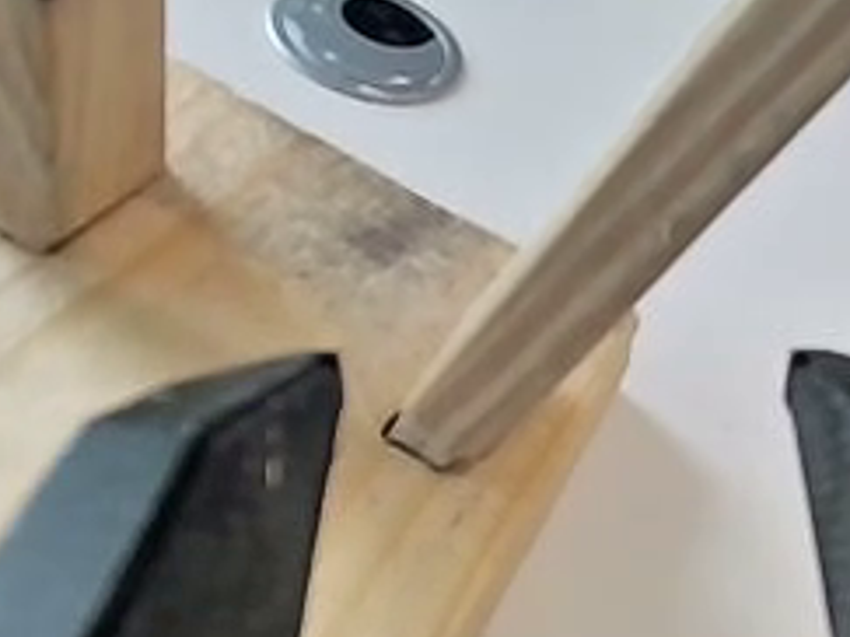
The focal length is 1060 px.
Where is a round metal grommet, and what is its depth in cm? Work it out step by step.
Position in the image: (351, 36)
Opposite edges: (272, 19), (458, 66)
Span in the image = √((458 - 272)² + (66 - 19)²) = 192 px
Real span ≈ 5.7 cm
Depth = focal length × real span / span in the image = 1060 × 5.7 / 192 = 31.5 cm
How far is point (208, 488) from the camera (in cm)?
7.4
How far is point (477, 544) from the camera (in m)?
0.187
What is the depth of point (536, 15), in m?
0.372
